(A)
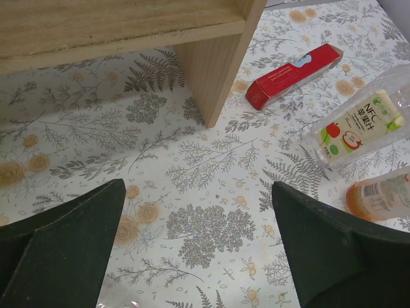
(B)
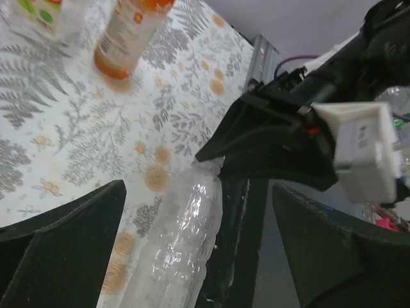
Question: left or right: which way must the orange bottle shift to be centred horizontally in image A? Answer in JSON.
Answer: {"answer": "left"}

